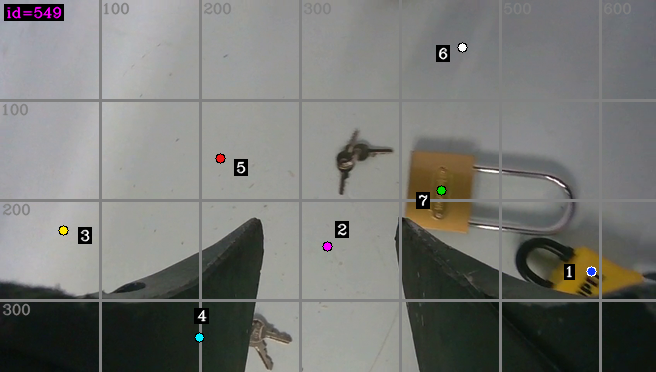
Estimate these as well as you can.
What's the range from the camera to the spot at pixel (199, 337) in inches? 3.0 inches
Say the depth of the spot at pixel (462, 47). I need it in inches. 10.2 inches
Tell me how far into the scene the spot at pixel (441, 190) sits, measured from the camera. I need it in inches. 9.3 inches
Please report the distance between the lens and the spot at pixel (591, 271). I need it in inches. 8.0 inches
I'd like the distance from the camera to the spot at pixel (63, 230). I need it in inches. 13.1 inches
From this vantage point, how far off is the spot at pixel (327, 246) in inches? 10.6 inches
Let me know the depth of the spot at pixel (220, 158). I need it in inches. 11.8 inches
